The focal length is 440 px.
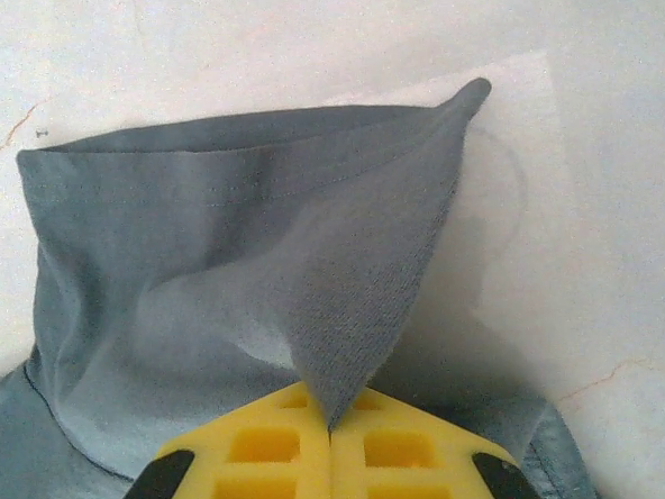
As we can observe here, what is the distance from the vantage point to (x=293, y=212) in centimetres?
17.6

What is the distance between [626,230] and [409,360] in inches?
3.67

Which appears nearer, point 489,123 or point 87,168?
point 489,123

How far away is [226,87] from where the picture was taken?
17.5cm

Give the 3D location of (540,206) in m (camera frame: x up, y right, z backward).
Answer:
(0.016, 0.076, -0.162)

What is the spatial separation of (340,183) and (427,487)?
0.124m

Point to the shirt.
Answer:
[227,234]

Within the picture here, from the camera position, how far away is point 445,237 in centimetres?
17.0

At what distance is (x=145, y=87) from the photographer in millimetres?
182

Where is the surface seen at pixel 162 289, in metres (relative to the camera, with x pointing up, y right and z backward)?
(-0.018, -0.076, -0.195)

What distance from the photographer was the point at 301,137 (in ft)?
0.559

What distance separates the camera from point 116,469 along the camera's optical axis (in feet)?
0.713

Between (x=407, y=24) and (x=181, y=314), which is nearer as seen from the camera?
(x=407, y=24)

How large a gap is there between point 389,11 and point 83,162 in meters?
0.141

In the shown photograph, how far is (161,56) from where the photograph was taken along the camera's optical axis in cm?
17.8

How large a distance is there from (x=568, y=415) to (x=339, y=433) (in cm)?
14.3

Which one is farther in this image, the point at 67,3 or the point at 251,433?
the point at 67,3

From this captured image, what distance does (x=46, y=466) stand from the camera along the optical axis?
230 millimetres
